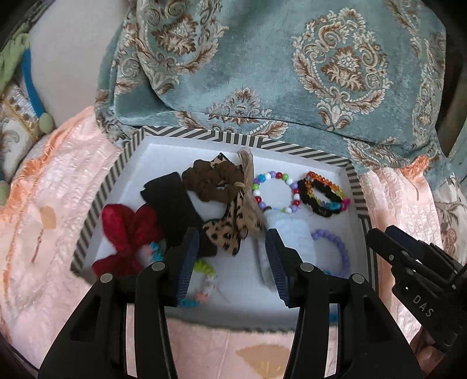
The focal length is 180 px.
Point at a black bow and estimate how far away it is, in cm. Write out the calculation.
Pixel: (172, 204)
Endpoints: (161, 228), (196, 211)
Apparent span = √((196 - 161)² + (228 - 211)²) = 39 px
Real span ≈ 3.9 cm
Depth = focal length × real span / apparent span = 180 × 3.9 / 39 = 18.0 cm
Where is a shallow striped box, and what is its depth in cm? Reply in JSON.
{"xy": [204, 137], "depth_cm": 24.6}
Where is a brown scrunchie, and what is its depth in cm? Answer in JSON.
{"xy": [213, 184], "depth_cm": 20.2}
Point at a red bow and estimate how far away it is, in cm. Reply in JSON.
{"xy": [125, 233], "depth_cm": 15.3}
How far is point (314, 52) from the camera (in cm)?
21.0
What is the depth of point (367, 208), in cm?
18.3
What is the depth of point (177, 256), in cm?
8.4
